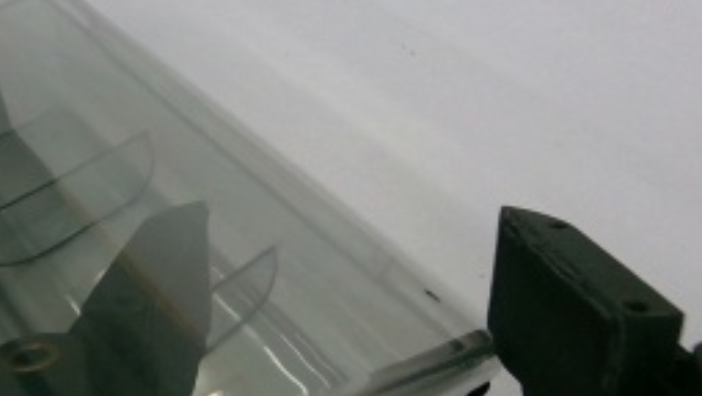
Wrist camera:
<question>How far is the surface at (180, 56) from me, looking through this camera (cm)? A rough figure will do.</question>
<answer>24 centimeters from the camera.</answer>
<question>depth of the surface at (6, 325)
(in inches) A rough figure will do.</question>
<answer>Somewhere near 6 inches.</answer>
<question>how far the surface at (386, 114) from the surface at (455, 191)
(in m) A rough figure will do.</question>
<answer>Somewhere around 0.04 meters.</answer>
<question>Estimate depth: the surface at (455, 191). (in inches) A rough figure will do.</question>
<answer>I'd say 8 inches.</answer>
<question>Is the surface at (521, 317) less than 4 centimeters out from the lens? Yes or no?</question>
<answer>no</answer>
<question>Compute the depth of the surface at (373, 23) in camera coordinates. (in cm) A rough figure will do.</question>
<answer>It's about 27 centimeters away.</answer>
